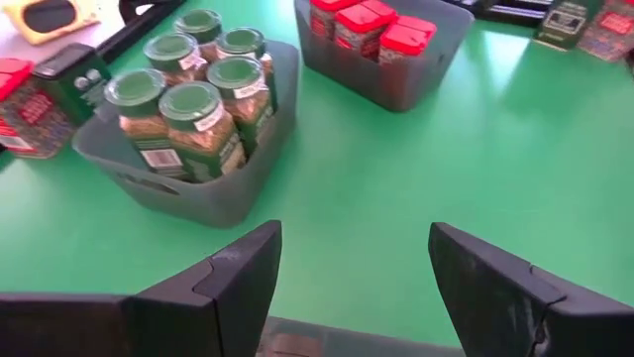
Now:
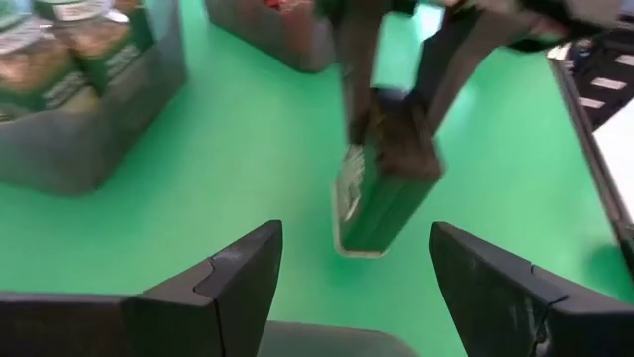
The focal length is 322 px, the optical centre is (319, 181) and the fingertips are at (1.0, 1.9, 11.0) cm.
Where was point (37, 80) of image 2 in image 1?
[217, 145]
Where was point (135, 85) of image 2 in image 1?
[269, 137]
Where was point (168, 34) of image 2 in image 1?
[290, 91]
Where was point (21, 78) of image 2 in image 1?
[209, 145]
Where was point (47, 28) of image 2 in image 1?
[223, 105]
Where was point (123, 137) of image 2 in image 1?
[259, 180]
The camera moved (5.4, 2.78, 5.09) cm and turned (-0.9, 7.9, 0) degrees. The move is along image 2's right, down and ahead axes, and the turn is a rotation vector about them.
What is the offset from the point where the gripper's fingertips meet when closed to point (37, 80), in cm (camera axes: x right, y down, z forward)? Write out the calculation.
Same point in image 1: (217, 145)
Lens distortion: small
Without the rotation = (217, 145) rotated by (0.9, -7.9, 0) degrees = (165, 138)
Disparity in x = 165 - 37 = 128 px
Pixels from centre = 165 - 319 = -154 px
Depth = (focal length * move right - pixels from centre * move ahead) / disparity = (322 * 5.4 - (-154) * 5.09) / 128 = (1738.8 - (-783.86)) / 128 = 2522.66 / 128 = 19.7 cm
Right of the camera ≈ -17.5 cm
Down from the camera ≈ -6.3 cm
Offset = (right, down, depth) - fingertips = (-17.5, -6.3, 19.7) - (1.0, 1.9, 11.0) = (-18.5, -8.2, 8.7) cm
Between the fingers? no
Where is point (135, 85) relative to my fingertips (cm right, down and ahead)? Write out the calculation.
Same point in image 1: (269, 137)
Lens distortion: small
Without the rotation = (269, 137) rotated by (0.9, -7.9, 0) degrees = (222, 130)
Disparity in x = 222 - 135 = 87 px
Pixels from centre = 222 - 319 = -97 px
Depth = (focal length * move right - pixels from centre * move ahead) / disparity = (322 * 5.4 - (-97) * 5.09) / 87 = (1738.8 - (-493.73)) / 87 = 2232.53 / 87 = 25.7 cm
Right of the camera ≈ -14.9 cm
Down from the camera ≈ -7.7 cm
Offset = (right, down, depth) - fingertips = (-14.9, -7.7, 25.7) - (1.0, 1.9, 11.0) = (-15.9, -9.6, 14.7) cm
Between the fingers? no
